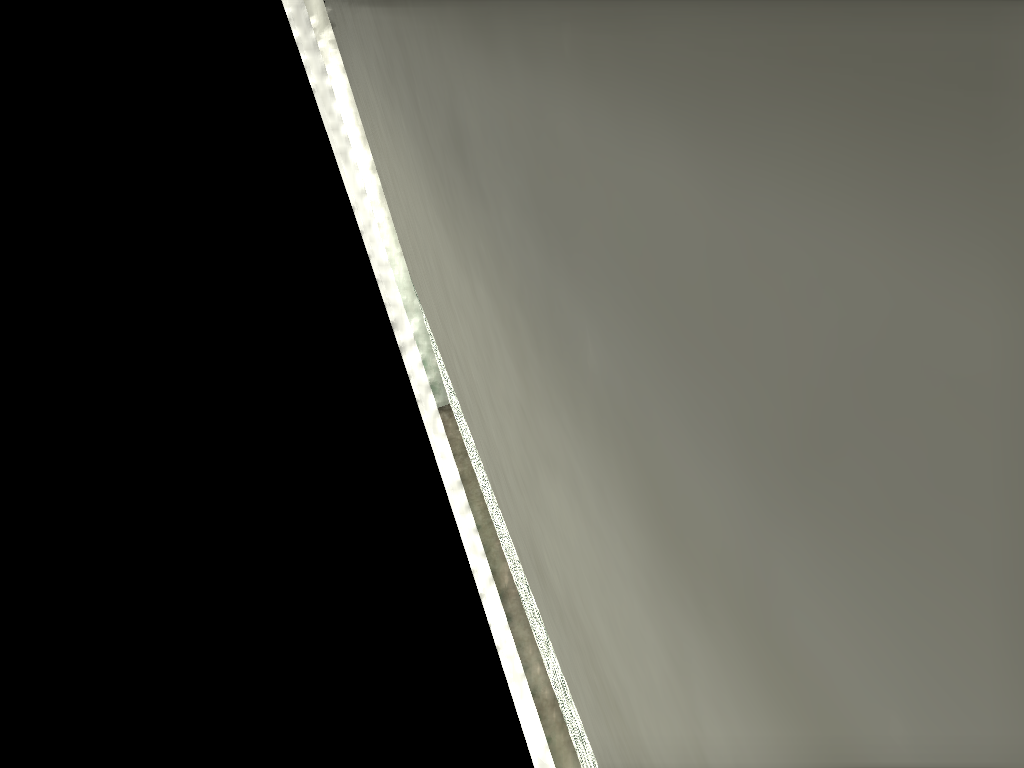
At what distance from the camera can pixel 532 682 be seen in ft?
10.095

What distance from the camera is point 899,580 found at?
0.577 feet

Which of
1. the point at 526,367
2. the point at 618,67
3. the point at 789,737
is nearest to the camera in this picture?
the point at 618,67

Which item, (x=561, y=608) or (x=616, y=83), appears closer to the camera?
(x=616, y=83)

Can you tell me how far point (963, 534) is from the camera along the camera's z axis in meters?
0.147

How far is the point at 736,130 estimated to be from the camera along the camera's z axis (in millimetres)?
183

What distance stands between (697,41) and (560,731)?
3105 millimetres

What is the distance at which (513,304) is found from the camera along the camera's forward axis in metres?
0.648

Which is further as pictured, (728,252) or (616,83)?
(616,83)

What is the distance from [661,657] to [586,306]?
280 mm

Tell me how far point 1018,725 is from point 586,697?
1289 mm

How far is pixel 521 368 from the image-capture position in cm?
73.5

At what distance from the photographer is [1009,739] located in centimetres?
15.4

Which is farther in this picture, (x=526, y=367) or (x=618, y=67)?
(x=526, y=367)

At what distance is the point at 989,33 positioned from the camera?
0.347 ft

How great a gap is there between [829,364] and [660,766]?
25.10 inches

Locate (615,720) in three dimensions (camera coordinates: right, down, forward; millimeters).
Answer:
(145, 470, 945)

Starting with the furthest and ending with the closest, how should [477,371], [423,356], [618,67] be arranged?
[423,356] > [477,371] > [618,67]

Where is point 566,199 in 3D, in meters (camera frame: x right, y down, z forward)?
(0.029, -0.099, 0.361)

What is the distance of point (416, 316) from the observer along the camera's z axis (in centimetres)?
468.1

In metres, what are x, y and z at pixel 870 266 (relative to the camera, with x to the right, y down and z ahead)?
(0.079, -0.026, 0.149)

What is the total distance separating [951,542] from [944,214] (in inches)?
2.93

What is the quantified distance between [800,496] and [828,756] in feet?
0.390
